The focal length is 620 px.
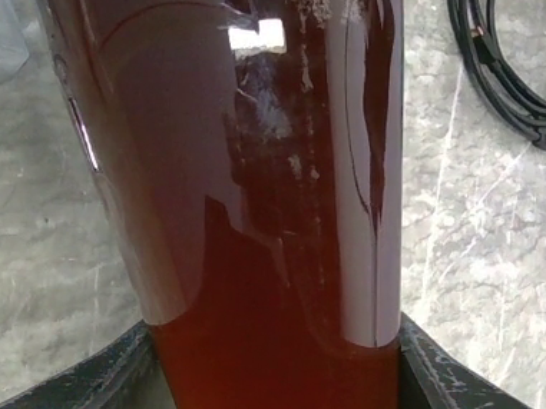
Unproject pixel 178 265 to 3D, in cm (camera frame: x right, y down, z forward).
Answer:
(-1.5, 1.0, 9.8)

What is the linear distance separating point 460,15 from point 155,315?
1.201 ft

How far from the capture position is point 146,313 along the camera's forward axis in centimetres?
10.7

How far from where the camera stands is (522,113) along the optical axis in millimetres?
432

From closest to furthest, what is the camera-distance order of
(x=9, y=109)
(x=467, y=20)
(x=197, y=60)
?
(x=197, y=60) < (x=9, y=109) < (x=467, y=20)

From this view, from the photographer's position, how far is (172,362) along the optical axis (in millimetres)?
107

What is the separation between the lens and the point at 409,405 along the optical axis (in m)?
0.105

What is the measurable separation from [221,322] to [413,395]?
1.36 inches

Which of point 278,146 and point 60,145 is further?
point 60,145

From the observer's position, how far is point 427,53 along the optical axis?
15.49 inches

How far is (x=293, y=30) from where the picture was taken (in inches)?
3.50

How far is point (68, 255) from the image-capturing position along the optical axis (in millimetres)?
252

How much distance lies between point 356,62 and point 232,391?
2.27 inches

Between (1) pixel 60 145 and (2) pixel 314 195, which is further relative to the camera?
(1) pixel 60 145

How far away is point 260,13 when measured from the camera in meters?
0.087

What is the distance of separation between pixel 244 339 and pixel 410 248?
27.1 cm

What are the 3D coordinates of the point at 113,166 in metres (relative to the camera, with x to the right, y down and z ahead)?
(-0.024, -0.006, 0.096)

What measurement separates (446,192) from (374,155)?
29.9 centimetres

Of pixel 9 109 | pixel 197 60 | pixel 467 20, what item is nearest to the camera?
pixel 197 60

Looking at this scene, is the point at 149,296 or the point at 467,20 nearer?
the point at 149,296

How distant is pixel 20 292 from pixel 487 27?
0.344 meters

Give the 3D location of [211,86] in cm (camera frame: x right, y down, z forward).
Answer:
(-0.8, -1.7, 9.0)

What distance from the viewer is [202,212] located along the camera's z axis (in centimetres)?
9.5
